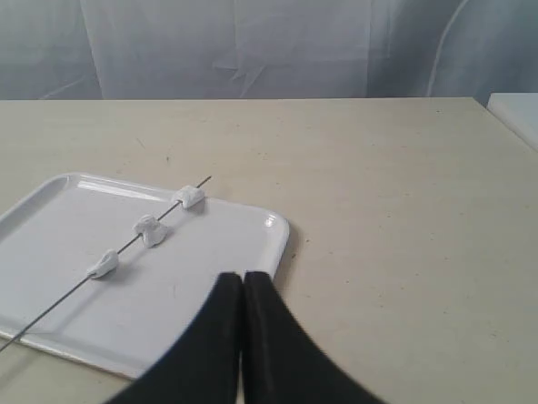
**Question:** how far in front of the tool tip is the skewer seen at (20, 335), along the approach
**Answer:** 15.9 centimeters

**Question:** Where does the tray seen at (123, 319) sit, left or right, with respect to the gripper?
**Answer:** left

**Question:** Is the gripper currently to the right of the skewer seen at (20, 335), so that it must move left? (yes/no)
**Answer:** yes

**Question:** remaining TCP advance to the tray seen at (123, 319)?
**Answer:** 17.5 centimeters

